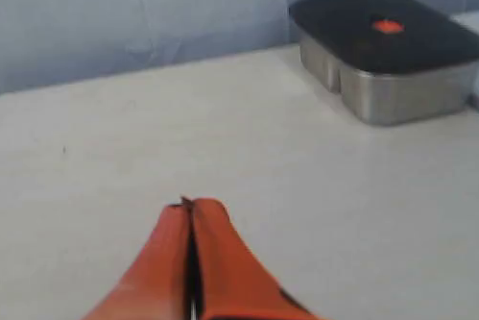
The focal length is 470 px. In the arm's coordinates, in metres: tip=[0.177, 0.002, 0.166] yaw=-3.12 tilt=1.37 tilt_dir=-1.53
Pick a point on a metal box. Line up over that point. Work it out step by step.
Metal box: at (388, 54)
Where the gripper would land: below the image
Gap right in the image ~ 0.196 m
Gap up in the image ~ 0.363 m
Image right, in the arm's axes = (cos(yaw), sin(yaw)) = (cos(-3.12), sin(-3.12)) = (-1.000, -0.022)
Image up, in the arm's axes = (-sin(yaw), cos(yaw)) = (0.022, -1.000)
Move = gap right * image right + gap up * image up = 0.196 * (-1.000, -0.022) + 0.363 * (0.022, -1.000) = (-0.188, -0.367) m
New position = tip + move = (0.177, 0.002) + (-0.188, -0.367) = (-0.011, -0.365) m
Distance to move = sqrt((-0.188)**2 + (-0.367)**2) = 0.412 m
Already lined up (within 0.02 m)? 0.412 >= 0.02, so no
